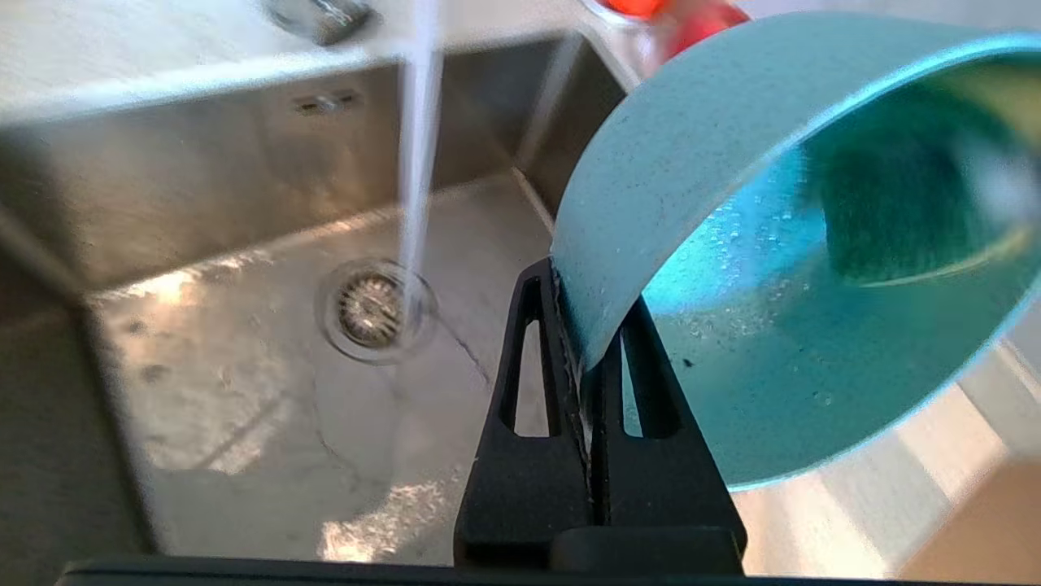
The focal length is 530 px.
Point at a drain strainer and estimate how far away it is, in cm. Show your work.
Position in the image: (370, 328)
Edge pixels: (325, 282), (423, 340)
Size in the image = √((423 − 325)² + (340 − 282)²) = 114 px
True size ≈ 11.7 cm
Distance from the camera = focal length × true size ÷ size in the image = 530 × 11.7 ÷ 114 = 54.4 cm
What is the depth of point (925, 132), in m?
0.125
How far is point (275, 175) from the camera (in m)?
0.462
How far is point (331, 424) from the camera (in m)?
0.488
